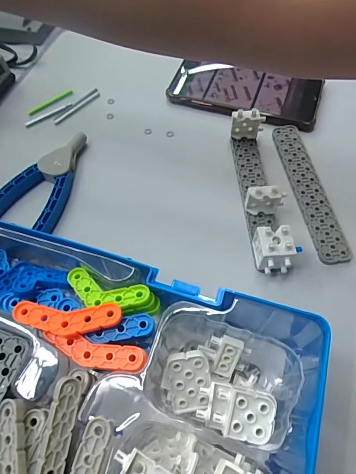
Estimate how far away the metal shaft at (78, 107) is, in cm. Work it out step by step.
Opposite edges: (54, 123), (99, 91)
Real span ≈ 6.0 cm
Apparent span = √((99 − 54)² + (123 − 91)²) = 55 px
Focal length ≈ 340 px
Depth = focal length × real span / apparent span = 340 × 6.0 / 55 = 37.1 cm
